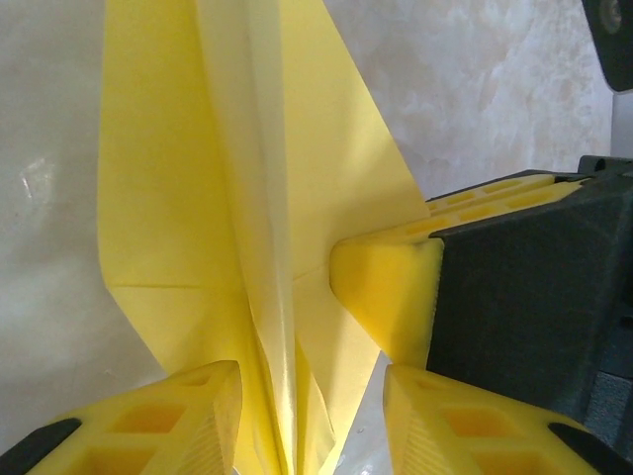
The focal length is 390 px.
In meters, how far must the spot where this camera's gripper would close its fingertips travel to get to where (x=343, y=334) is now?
0.02

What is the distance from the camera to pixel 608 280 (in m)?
0.07

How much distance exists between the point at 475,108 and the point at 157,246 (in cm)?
18.1

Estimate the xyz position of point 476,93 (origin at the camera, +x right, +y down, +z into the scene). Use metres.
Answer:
(0.088, -0.078, 0.204)

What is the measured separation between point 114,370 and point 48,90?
0.07 metres

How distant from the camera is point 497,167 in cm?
23.1

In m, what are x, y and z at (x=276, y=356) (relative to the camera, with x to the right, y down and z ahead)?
(-0.009, 0.030, 0.102)

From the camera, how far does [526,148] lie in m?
0.26

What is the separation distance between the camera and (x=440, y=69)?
17.8cm

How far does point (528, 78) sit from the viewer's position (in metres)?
0.25

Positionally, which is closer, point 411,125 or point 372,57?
point 372,57

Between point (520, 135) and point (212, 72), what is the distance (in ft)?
0.75

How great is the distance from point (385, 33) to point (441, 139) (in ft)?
0.19

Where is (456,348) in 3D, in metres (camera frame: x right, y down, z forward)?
(0.032, 0.023, 0.083)

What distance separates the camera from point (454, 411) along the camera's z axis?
71 millimetres

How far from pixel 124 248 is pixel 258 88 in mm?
49

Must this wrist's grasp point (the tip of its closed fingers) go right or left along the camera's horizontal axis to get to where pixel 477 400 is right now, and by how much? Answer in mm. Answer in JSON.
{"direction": "right", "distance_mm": 31}

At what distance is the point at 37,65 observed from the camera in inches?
3.07

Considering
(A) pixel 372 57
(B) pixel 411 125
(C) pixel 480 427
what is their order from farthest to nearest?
(B) pixel 411 125 → (A) pixel 372 57 → (C) pixel 480 427

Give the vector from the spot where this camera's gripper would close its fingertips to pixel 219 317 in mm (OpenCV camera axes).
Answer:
(-25, -14, 9)

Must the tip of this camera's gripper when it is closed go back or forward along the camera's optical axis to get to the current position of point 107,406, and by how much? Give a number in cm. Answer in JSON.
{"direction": "back", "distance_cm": 2.5}

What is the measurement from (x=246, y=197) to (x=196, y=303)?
0.099 ft

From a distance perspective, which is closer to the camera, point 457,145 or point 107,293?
point 107,293

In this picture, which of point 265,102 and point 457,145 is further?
point 457,145

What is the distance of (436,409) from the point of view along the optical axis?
6.9 cm

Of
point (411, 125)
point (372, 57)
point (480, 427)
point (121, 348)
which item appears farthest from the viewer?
point (411, 125)

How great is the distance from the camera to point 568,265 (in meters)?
0.07
